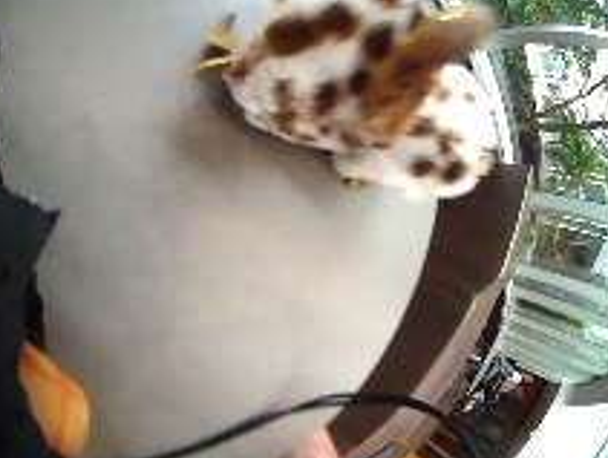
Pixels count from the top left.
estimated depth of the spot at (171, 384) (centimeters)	11
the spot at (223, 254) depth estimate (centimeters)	12
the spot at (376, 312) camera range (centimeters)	20
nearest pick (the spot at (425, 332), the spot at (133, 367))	spot at (133, 367)
